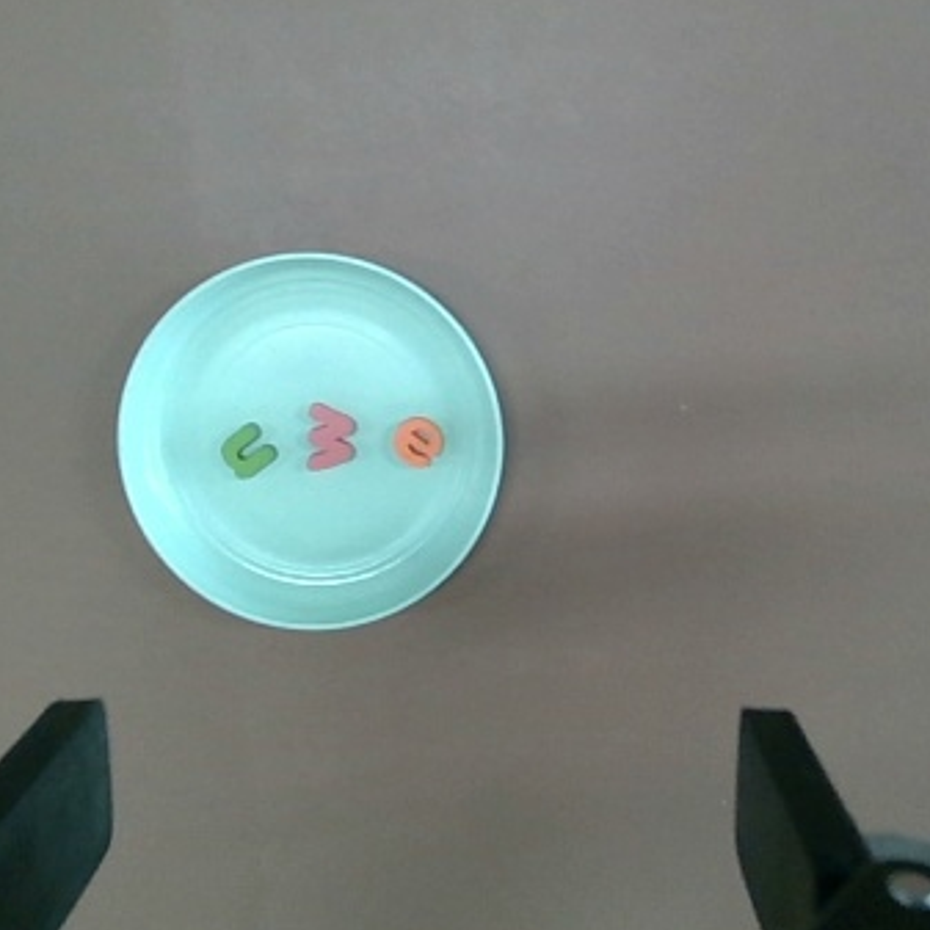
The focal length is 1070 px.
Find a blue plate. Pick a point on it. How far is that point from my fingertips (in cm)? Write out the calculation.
Where the fingertips would meet: at (433, 729), depth ≈ 16.4 cm
Blue plate: at (310, 420), depth ≈ 57.0 cm
Ahead = object depth - fingertip depth = 57.0 - 16.4 = 40.6 cm
Right of the fingertips ≈ -9.2 cm
Down from the fingertips ≈ -1.7 cm
Straight-line distance = √(ahead² + right² + down²) = √(40.6² + (-9.2)² + (-1.7)²) = 41.7 cm
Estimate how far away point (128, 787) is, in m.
0.597
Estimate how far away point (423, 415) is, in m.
0.568
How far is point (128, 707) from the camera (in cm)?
59.2
